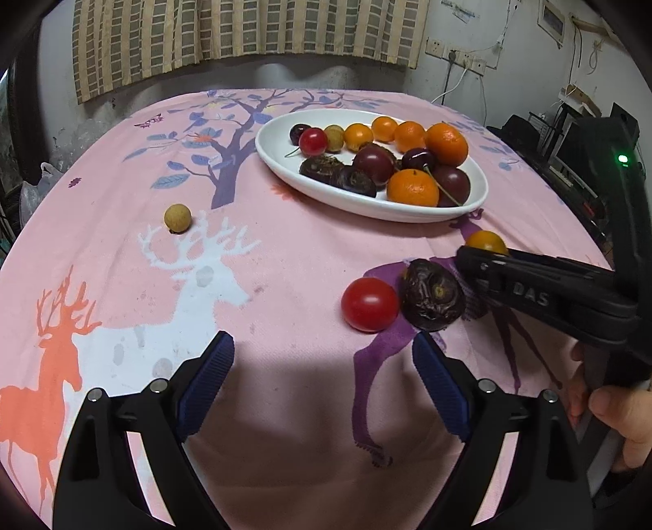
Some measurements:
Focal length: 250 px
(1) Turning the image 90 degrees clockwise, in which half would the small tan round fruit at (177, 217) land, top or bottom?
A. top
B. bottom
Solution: A.
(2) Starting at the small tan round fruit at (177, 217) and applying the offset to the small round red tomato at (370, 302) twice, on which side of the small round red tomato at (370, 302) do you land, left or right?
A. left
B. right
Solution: B.
